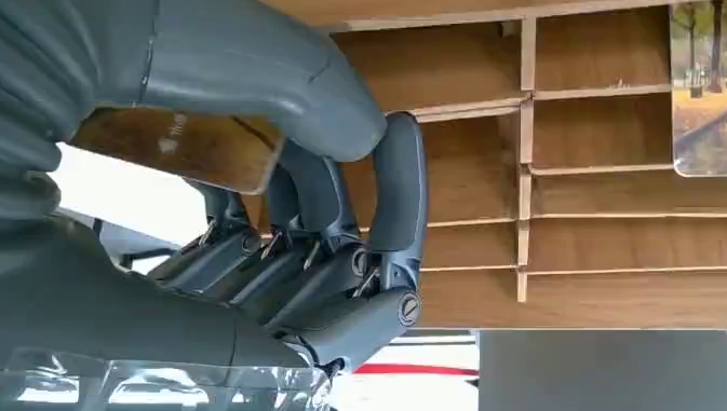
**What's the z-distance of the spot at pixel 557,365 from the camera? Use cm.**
28.3 centimeters

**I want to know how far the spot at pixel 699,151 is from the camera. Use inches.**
4.8 inches

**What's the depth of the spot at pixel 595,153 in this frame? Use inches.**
5.7 inches

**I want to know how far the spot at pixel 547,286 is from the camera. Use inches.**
8.3 inches

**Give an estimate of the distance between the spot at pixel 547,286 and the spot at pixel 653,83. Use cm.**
11.2 centimeters

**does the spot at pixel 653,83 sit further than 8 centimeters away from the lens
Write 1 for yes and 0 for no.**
1

